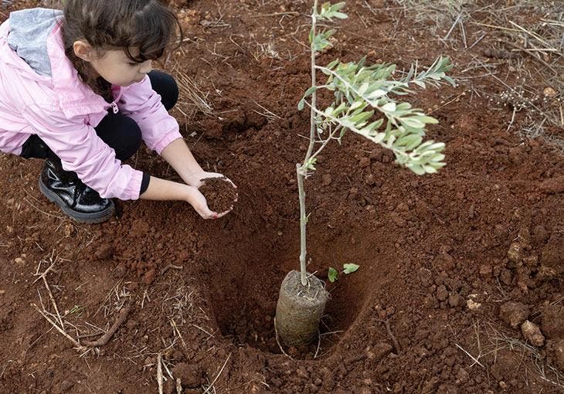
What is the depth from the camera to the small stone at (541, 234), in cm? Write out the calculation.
Edges: (540, 225), (540, 243)
Real size parallel to the image plane ≈ 7.3 cm
Size in the image = 243 − 225 = 18 px
Focal length ≈ 560 px
Distance = focal length × real size ÷ size in the image = 560 × 7.3 ÷ 18 = 227.1 cm
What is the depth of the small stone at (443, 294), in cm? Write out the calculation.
Edges: (442, 284), (442, 301)
Real size parallel to the image plane ≈ 6.5 cm
Size in the image = 301 − 284 = 17 px
Distance = focal length × real size ÷ size in the image = 560 × 6.5 ÷ 17 = 214.1 cm
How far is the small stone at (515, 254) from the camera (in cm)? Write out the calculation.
Edges: (516, 241), (516, 264)
Real size parallel to the image plane ≈ 8.9 cm
Size in the image = 264 − 241 = 23 px
Distance = focal length × real size ÷ size in the image = 560 × 8.9 ÷ 23 = 216.7 cm
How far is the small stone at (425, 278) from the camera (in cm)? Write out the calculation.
Edges: (425, 268), (425, 286)
Real size parallel to the image plane ≈ 7.4 cm
Size in the image = 286 − 268 = 18 px
Distance = focal length × real size ÷ size in the image = 560 × 7.4 ÷ 18 = 230.2 cm
